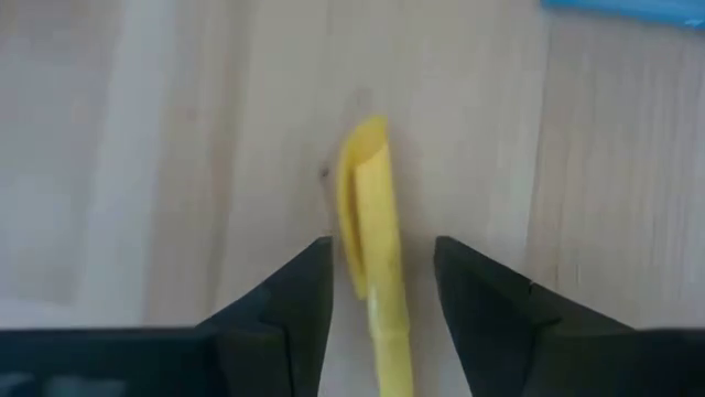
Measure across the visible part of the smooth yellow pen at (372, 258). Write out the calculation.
Physical size ≈ 1.6 cm
Edges: (347, 261), (401, 255)
Apparent size = √((401 − 347)² + (261 − 255)²) = 54 px
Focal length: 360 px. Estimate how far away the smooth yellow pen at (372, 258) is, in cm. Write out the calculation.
Depth = focal length × physical size / apparent size = 360 × 1.6 / 54 = 10.7 cm
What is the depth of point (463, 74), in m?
0.113
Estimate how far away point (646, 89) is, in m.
0.110
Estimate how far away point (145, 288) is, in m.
0.115
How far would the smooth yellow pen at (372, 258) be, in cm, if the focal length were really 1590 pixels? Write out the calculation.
Depth = focal length × physical size / apparent size = 1590 × 1.6 / 54 = 47.1 cm
